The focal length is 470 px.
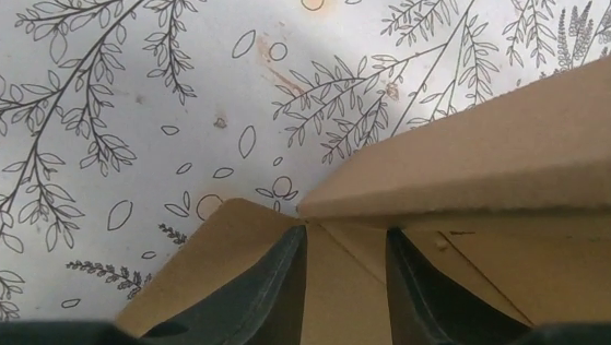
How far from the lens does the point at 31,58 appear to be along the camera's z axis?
5.79 inches

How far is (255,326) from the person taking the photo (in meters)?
0.073

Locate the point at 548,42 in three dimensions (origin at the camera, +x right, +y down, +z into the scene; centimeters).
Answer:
(9.7, -5.3, 17.9)

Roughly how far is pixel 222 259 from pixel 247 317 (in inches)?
3.12

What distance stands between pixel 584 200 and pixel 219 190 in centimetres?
11.9

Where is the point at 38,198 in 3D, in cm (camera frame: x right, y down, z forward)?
(-7.9, 0.8, 14.8)

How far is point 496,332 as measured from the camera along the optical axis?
2.70 inches

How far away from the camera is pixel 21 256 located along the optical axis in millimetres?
147

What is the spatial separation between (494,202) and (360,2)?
0.372 feet

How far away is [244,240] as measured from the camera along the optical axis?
0.519 feet

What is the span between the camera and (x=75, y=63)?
0.149m

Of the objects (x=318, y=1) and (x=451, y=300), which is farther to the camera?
(x=318, y=1)

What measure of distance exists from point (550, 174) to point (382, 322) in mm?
119

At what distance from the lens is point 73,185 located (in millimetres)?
149

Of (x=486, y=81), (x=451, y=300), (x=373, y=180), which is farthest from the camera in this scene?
(x=486, y=81)

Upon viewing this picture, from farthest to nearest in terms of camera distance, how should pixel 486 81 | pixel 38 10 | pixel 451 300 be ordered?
pixel 486 81 → pixel 38 10 → pixel 451 300

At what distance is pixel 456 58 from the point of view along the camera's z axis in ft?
0.564

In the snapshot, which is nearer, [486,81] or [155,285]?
[155,285]

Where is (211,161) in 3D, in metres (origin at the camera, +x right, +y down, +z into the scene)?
(-0.030, -0.004, 0.156)

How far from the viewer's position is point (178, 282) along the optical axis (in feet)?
0.507

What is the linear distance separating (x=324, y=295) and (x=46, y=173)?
3.73 inches

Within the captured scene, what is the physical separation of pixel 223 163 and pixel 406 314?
8.8 cm
